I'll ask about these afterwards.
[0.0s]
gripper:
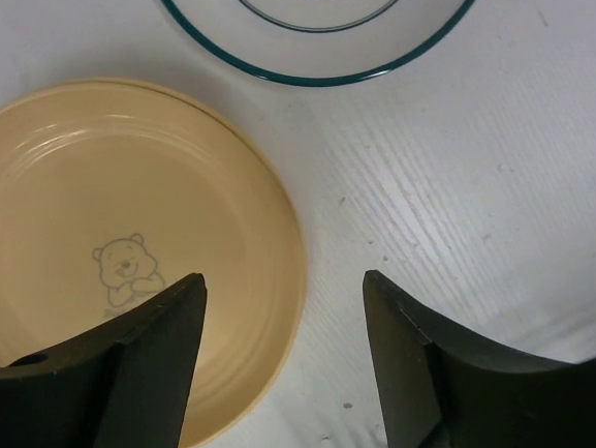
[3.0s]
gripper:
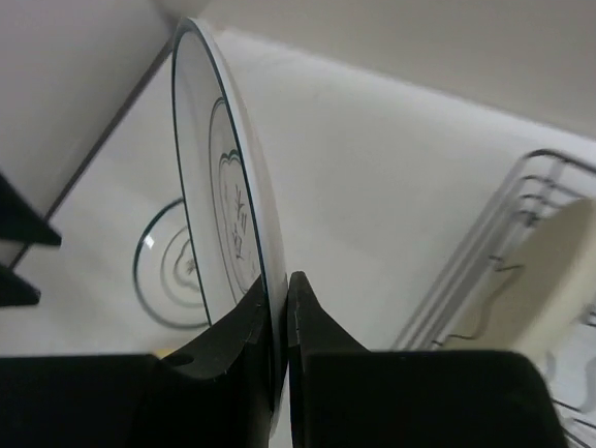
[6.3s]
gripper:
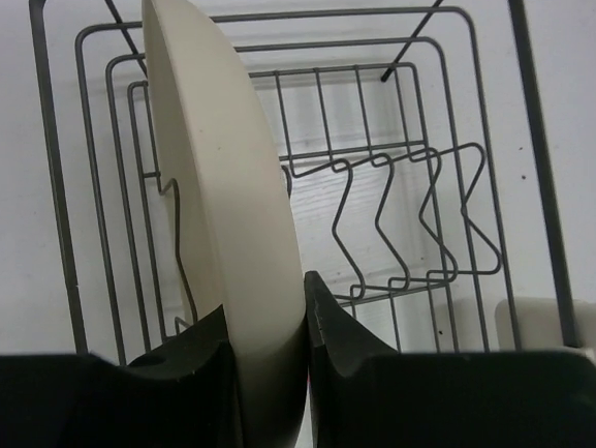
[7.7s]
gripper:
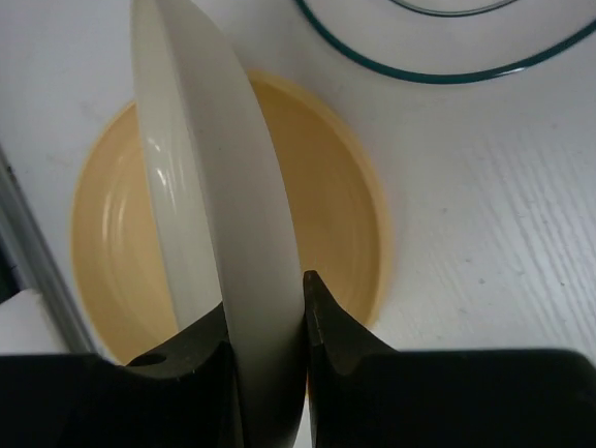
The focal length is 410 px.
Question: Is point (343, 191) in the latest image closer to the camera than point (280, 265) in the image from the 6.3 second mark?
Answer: No.

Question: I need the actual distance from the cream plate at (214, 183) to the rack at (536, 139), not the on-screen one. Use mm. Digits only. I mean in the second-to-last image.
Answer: 210

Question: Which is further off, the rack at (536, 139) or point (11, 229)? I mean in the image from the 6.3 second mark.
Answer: point (11, 229)

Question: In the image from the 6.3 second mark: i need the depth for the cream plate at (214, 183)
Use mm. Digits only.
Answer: 84

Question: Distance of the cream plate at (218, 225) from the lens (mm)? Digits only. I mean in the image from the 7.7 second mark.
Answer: 80

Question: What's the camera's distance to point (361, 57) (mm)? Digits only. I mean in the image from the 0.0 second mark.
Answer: 218

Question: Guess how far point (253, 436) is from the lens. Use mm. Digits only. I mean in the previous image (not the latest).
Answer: 91

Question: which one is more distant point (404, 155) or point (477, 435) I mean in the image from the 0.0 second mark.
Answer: point (404, 155)

